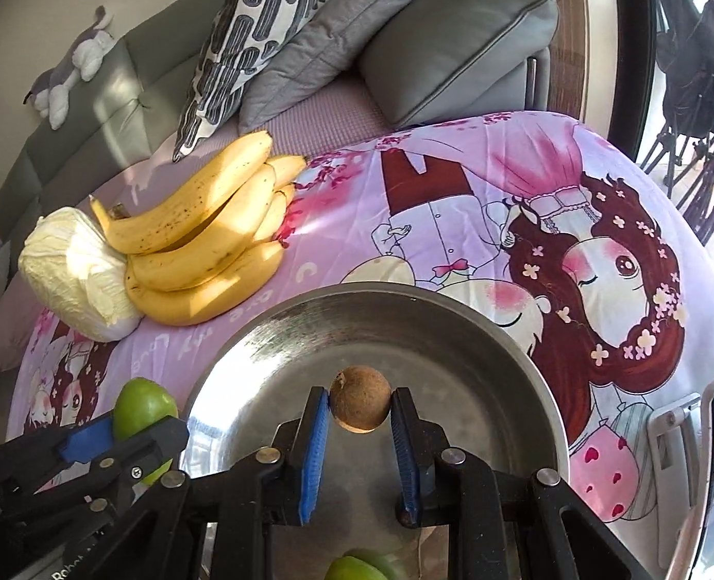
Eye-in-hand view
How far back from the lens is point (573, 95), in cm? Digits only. 39.9
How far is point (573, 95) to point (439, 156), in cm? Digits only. 39.2
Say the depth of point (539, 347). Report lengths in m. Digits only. 0.171
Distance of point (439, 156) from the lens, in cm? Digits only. 30.9
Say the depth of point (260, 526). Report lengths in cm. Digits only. 5.0
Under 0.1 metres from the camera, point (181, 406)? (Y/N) N
